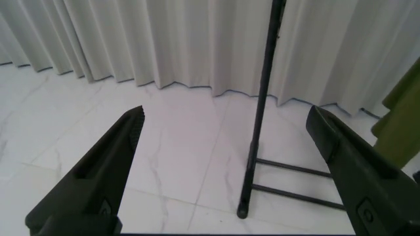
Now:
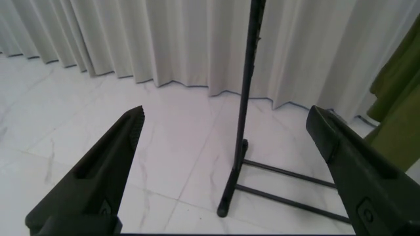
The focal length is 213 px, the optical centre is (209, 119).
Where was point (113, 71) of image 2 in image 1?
[111, 76]
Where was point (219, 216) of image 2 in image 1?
[239, 217]
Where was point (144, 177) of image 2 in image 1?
[158, 183]
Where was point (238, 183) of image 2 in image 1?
[254, 182]
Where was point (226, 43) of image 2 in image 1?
[229, 42]
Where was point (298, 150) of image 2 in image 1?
[308, 146]
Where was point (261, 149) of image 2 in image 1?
[271, 147]
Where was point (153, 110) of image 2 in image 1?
[157, 113]
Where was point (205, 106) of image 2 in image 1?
[210, 107]
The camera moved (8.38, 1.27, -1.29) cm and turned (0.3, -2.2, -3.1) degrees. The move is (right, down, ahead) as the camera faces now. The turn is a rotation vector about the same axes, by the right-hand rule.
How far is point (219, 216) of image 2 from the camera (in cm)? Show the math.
Match in image 1: (239, 217)
Lens distortion: small
Corrected for the turn = (239, 217) rotated by (-0.3, 2.2, 3.1) degrees = (242, 221)
Disparity in x = 242 − 219 = 23 px
Pixels from centre = 242 − 209 = 33 px
Depth = (focal length × move right − pixels from centre × move ahead) ÷ disparity = (213 × 8.38 − 33 × (-1.29)) ÷ 23 = (1784.94 − (-42.57)) ÷ 23 = 1827.51 ÷ 23 = 79.5 cm
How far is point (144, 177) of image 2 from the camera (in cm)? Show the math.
Match in image 1: (158, 183)
Lens distortion: small
Corrected for the turn = (158, 183) rotated by (-0.3, 2.2, 3.1) degrees = (163, 181)
Disparity in x = 163 − 144 = 19 px
Pixels from centre = 163 − 209 = -46 px
Depth = (focal length × move right − pixels from centre × move ahead) ÷ disparity = (213 × 8.38 − (-46) × (-1.29)) ÷ 19 = (1784.94 − 59.34) ÷ 19 = 1725.6 ÷ 19 = 90.8 cm
